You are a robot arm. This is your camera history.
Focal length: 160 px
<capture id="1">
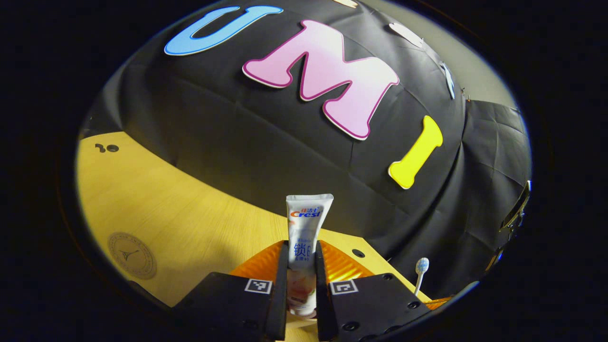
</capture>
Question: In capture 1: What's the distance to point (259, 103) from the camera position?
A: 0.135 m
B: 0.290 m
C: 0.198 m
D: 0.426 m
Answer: B

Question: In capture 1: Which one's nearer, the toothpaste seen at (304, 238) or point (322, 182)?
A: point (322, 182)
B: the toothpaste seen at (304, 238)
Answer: B

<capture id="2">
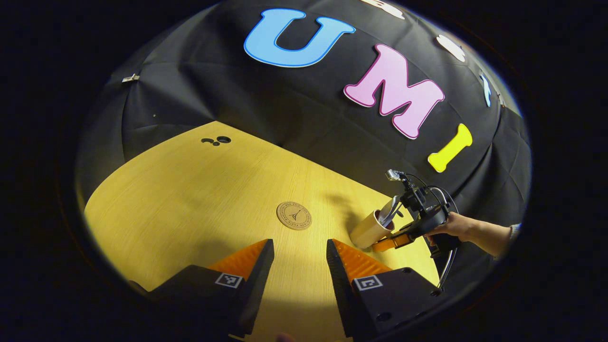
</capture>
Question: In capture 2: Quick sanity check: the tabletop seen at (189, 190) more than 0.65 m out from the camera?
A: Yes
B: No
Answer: B

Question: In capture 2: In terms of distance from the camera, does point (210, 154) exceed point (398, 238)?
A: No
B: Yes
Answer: B

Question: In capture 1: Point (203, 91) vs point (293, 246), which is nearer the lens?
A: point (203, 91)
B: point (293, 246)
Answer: B

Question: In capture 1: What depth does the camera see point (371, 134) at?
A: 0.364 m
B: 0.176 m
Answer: A

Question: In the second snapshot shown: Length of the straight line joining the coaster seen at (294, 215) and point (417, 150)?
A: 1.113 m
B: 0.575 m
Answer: B

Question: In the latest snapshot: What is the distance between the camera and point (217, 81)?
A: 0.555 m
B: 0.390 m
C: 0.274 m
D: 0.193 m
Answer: B

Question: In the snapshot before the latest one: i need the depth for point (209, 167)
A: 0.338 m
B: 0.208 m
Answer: A

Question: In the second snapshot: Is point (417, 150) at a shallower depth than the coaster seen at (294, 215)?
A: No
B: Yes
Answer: A

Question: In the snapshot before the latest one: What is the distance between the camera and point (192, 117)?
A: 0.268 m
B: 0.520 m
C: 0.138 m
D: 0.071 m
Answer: A

